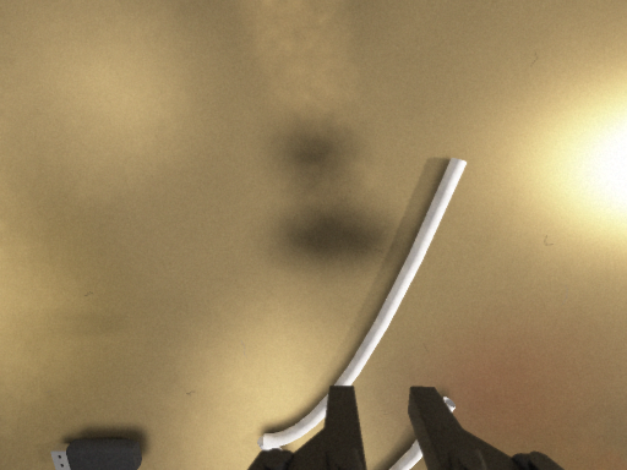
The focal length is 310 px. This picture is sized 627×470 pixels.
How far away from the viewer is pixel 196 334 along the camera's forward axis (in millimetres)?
156

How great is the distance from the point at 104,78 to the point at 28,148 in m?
0.047

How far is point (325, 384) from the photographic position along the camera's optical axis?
163mm

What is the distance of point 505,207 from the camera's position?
13.9 cm

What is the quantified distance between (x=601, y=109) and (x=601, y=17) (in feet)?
0.113

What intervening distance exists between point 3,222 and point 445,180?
0.661 feet

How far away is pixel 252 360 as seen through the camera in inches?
6.28

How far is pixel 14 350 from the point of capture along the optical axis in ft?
0.521

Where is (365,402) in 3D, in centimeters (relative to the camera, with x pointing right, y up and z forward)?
(2.8, -9.1, 16.6)

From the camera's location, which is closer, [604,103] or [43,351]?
[604,103]

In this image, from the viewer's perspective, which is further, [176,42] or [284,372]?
[284,372]

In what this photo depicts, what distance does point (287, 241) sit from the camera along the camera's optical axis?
0.143 metres

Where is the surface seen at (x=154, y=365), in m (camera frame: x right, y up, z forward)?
(-0.083, -0.069, 0.161)

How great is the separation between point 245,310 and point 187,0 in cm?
13.4

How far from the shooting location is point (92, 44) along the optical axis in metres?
0.123

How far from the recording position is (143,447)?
6.86 inches
